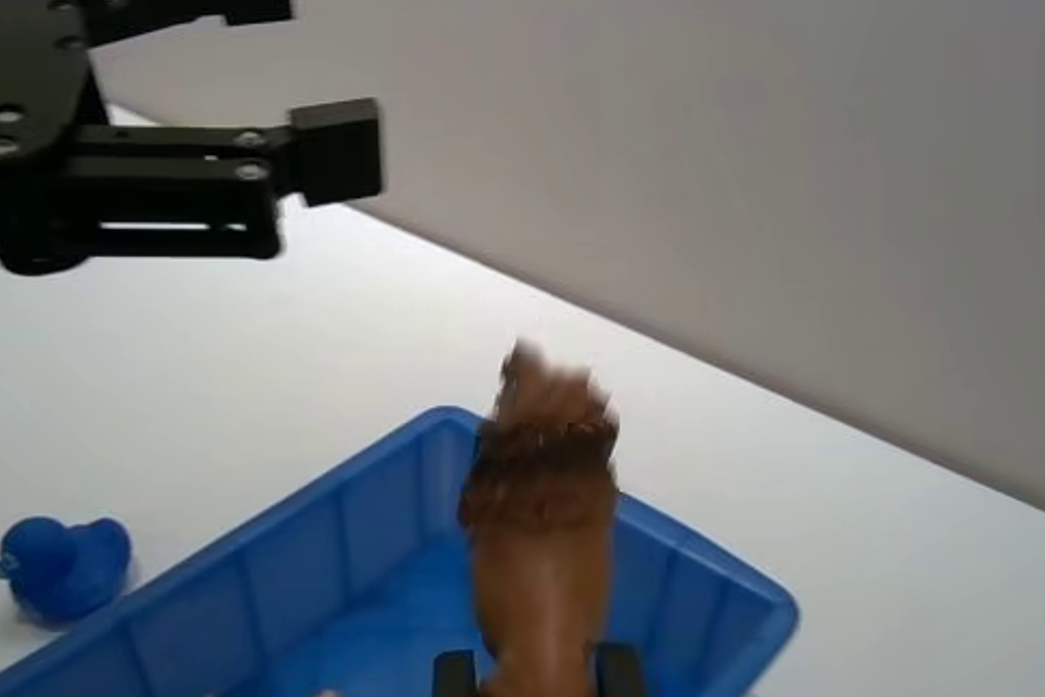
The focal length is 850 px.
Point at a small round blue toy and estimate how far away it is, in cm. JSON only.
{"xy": [63, 570], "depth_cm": 35.3}
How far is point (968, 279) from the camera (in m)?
0.434
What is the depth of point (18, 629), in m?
0.370
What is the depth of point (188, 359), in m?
0.526
